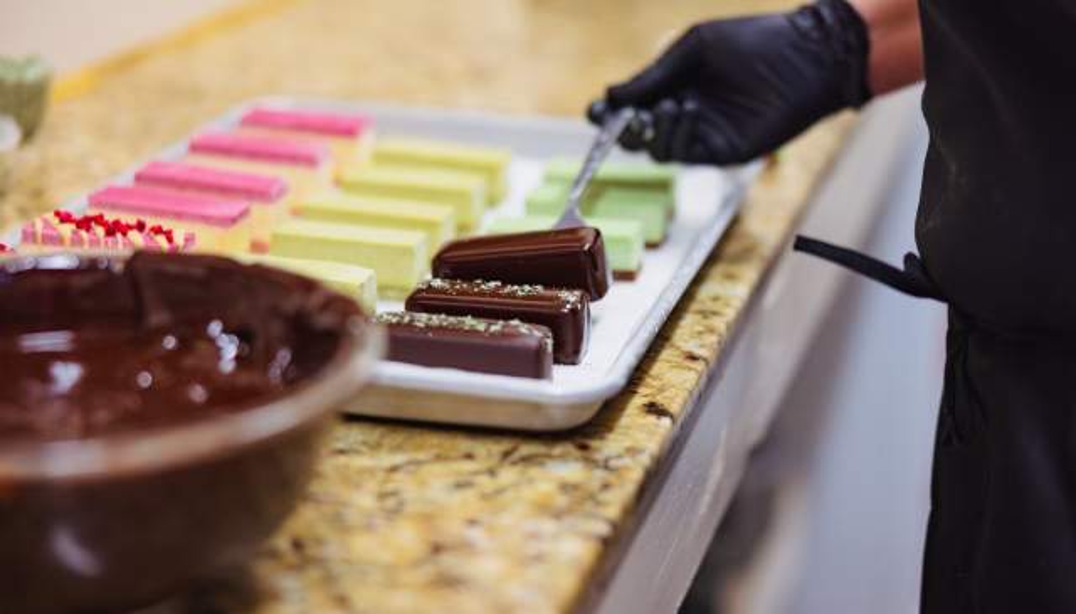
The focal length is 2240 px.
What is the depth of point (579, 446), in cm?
101.9
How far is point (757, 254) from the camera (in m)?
1.292
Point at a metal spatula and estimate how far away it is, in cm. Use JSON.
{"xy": [594, 164], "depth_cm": 128.3}
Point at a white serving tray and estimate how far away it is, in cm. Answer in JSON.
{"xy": [609, 313], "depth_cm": 116.1}
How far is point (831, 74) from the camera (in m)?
1.325
